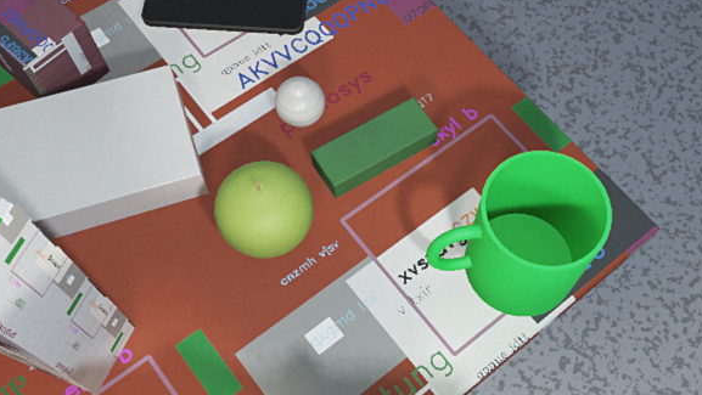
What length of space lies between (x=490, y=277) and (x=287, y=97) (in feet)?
0.745

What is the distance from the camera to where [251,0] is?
2.435 ft

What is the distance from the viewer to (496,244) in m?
0.526

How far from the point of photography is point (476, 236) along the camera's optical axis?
54.8 cm

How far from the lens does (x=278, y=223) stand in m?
0.587

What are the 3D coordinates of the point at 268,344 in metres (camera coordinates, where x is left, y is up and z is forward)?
(0.063, -0.113, 0.610)

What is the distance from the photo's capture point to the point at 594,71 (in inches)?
62.54

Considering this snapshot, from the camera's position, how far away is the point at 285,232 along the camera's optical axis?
0.592 m

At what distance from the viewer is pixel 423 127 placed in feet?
2.167

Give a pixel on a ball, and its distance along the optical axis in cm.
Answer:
(299, 101), 65.7 cm

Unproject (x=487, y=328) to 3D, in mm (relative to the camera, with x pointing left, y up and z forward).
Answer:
(-107, -104, 611)

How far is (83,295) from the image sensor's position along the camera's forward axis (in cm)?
52.0
